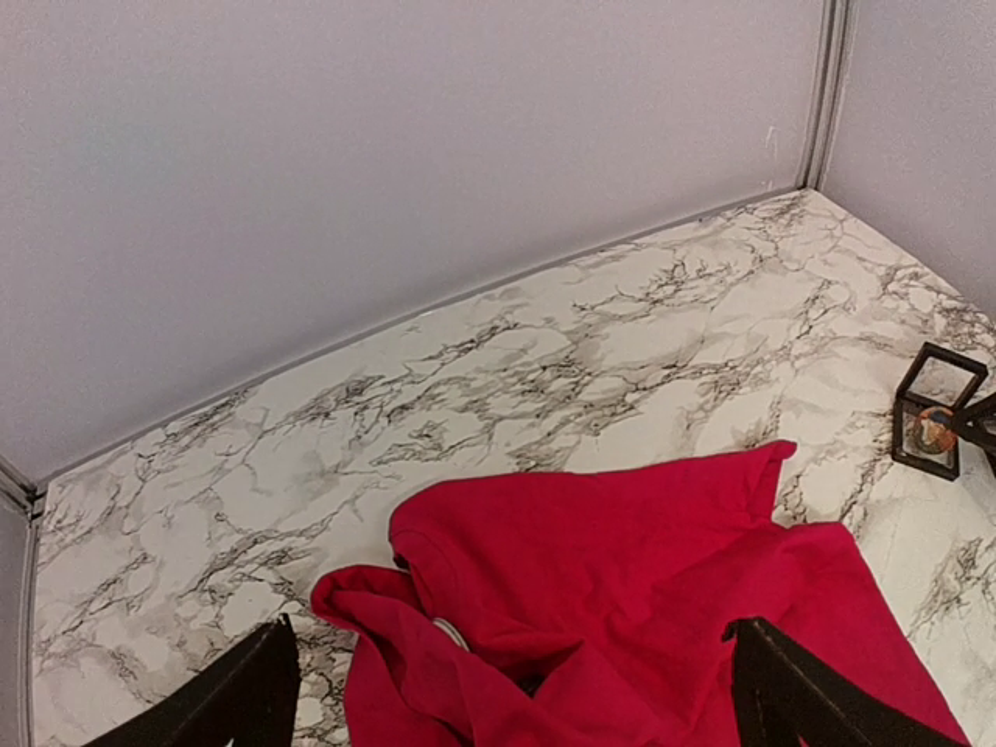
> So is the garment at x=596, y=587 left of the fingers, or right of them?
Right
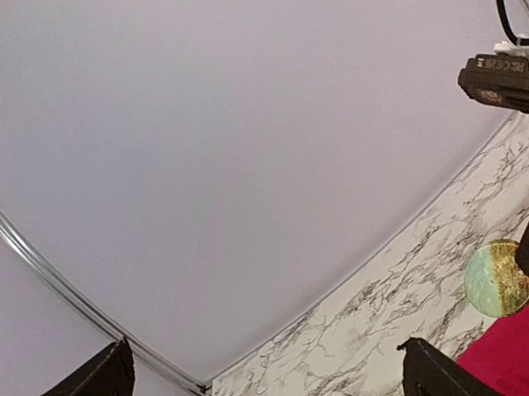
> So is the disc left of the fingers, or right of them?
Right
